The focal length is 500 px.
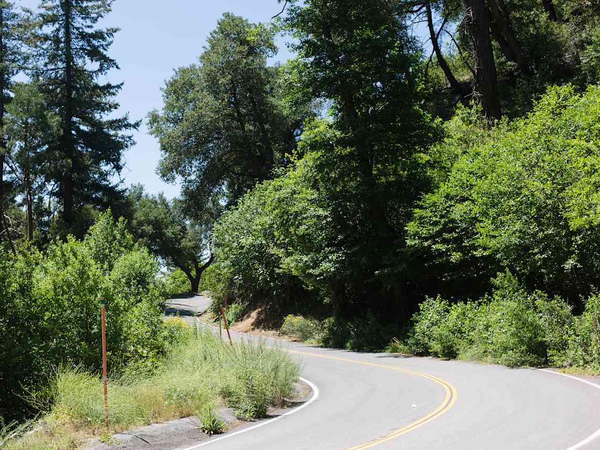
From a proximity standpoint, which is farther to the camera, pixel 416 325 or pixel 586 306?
pixel 416 325

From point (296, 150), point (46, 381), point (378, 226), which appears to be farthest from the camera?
point (296, 150)

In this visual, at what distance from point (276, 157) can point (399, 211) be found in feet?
69.3

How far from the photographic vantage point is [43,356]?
12.8 meters

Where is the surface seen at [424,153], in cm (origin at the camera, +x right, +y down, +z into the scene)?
(605, -349, 2444)

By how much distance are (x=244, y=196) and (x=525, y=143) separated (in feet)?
81.4

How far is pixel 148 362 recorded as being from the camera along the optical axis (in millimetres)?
13920

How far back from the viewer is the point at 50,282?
14.0 metres

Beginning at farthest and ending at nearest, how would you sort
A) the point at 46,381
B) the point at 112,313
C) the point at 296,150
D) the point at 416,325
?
the point at 296,150 → the point at 416,325 → the point at 112,313 → the point at 46,381

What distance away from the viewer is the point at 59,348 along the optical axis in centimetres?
1335

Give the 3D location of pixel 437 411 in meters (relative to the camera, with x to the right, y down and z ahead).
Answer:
(2.70, 3.66, 9.88)

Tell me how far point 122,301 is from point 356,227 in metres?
13.0

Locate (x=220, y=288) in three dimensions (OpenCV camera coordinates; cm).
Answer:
(-636, 509, 3958)

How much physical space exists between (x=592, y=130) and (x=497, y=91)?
11.5m

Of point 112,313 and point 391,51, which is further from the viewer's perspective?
point 391,51

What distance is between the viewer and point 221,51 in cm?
4335

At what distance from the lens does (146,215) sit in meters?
61.3

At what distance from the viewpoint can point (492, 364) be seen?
1631 centimetres

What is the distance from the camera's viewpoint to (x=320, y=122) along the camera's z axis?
2507 centimetres

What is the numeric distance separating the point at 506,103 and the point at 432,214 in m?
14.4

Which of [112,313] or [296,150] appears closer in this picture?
[112,313]

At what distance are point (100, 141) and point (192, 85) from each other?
37.4 ft

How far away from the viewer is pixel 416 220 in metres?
21.8
